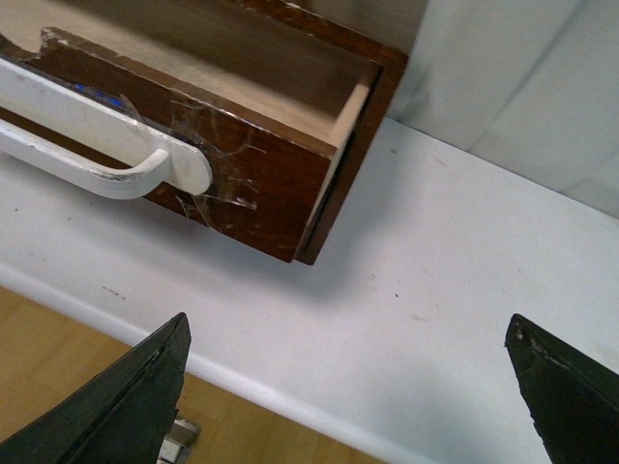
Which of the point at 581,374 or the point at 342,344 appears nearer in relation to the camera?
the point at 581,374

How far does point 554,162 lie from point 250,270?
481 millimetres

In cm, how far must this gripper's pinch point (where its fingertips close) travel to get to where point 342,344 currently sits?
23.5

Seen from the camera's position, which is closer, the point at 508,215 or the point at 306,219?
the point at 306,219

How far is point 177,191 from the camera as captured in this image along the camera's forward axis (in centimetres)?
20.2

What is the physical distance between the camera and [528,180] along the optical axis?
595 mm

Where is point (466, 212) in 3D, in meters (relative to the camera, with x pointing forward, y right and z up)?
(0.501, 0.204, 0.032)

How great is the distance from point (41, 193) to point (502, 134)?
57.4 centimetres

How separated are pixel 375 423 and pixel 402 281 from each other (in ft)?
0.484

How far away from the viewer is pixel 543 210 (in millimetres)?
553

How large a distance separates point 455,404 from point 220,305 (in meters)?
0.210

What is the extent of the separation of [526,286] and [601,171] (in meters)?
0.248

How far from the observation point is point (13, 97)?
0.614 feet

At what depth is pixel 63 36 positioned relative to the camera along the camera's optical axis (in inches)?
6.50

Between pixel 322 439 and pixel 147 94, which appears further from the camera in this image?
pixel 322 439

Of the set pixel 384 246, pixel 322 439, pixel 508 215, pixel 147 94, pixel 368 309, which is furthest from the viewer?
pixel 508 215

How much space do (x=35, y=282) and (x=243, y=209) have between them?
0.205 m

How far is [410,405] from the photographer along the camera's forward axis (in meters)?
0.304

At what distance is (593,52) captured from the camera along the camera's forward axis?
44.7 centimetres

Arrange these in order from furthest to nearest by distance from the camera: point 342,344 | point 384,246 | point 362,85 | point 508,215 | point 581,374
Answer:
point 508,215
point 384,246
point 342,344
point 362,85
point 581,374

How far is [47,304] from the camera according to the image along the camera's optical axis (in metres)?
0.288

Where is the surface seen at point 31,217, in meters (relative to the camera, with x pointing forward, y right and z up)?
(0.325, -0.237, 0.017)

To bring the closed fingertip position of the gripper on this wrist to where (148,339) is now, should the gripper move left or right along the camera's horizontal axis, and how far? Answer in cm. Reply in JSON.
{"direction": "left", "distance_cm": 4.4}

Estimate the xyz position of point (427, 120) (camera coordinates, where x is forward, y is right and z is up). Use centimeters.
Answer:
(58.3, 17.9, 17.7)

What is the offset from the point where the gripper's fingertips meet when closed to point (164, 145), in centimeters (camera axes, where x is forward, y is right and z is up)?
(7.7, -7.5, 6.5)

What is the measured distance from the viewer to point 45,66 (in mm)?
175

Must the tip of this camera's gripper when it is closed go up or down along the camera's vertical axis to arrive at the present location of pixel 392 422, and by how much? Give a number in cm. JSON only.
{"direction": "down", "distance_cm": 11.9}
